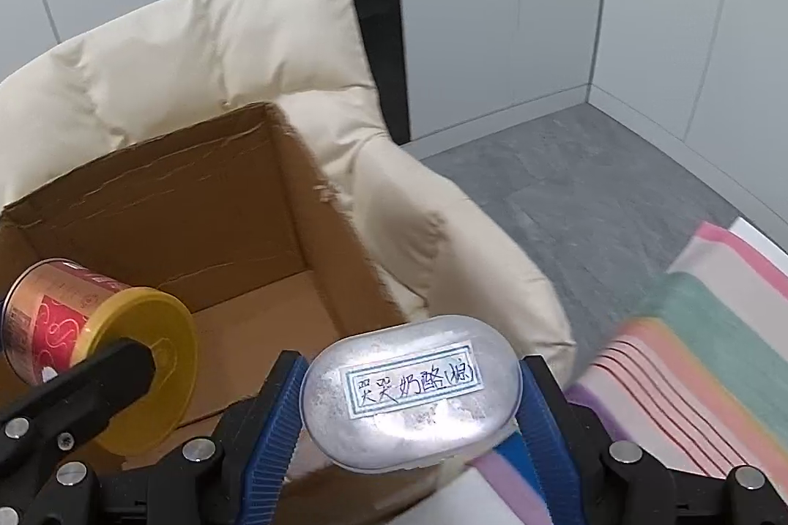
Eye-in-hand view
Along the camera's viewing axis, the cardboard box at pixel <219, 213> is forty-one centimetres out.
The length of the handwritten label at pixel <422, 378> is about three centimetres.
